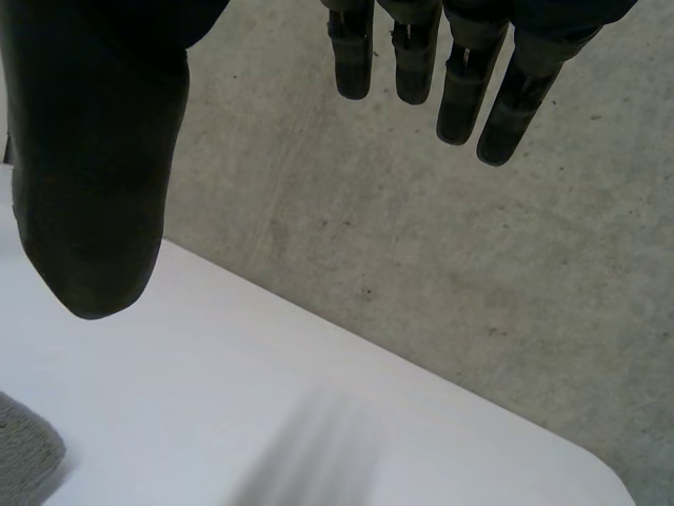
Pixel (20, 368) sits 16.4 in from the camera.
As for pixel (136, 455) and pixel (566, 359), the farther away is pixel (566, 359).
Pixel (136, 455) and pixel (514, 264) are 21.3 in apart.
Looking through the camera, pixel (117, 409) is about 16.5 in away.
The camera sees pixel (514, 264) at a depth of 24.4 in.
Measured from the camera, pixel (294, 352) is 23.6 in away.
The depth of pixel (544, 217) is 23.5 in.
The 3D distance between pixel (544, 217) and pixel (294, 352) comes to 16.2 in.
